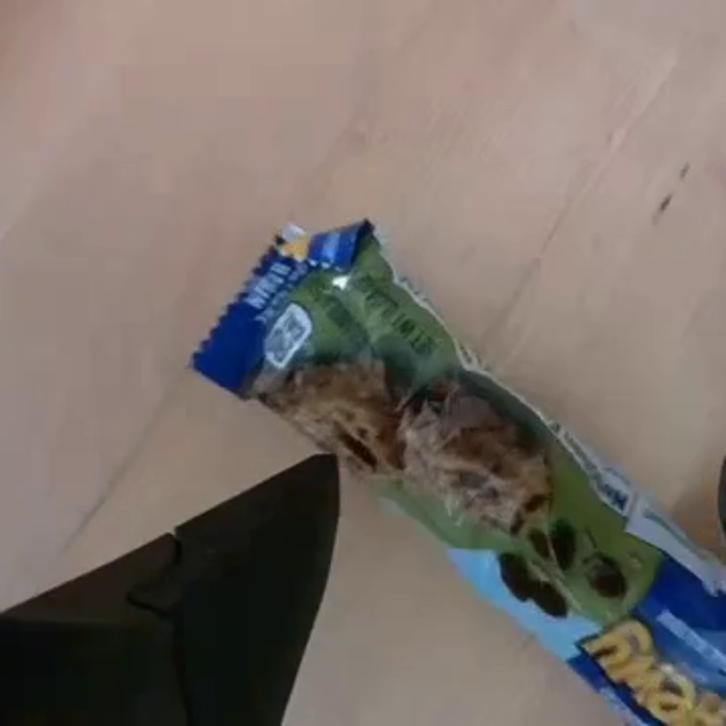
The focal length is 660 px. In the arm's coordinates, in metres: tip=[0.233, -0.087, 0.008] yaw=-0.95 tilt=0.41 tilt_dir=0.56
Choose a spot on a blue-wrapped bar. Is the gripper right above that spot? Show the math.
Blue-wrapped bar: at (464, 454)
Spot straight below the gripper: (509, 483)
Offset right in the picture ≈ -0.007 m
Offset up in the picture ≈ 0.005 m
Picture right, in the arm's axes = (cos(yaw), sin(yaw)) = (cos(-0.95), sin(-0.95)) = (0.582, -0.813)
Picture up, in the arm's axes = (-sin(yaw), cos(yaw)) = (0.813, 0.582)
Move = offset right × picture right + offset up × picture up = -0.007 × (0.582, -0.813) + 0.005 × (0.813, 0.582) = (0.000, 0.009) m
New position = tip + move = (0.233, -0.087) + (0.000, 0.009) = (0.233, -0.078) m
Length of the move = √(0.000² + 0.009²) = 0.009 m
Lined up (within 0.02 m)? 0.009 < 0.02, so yes
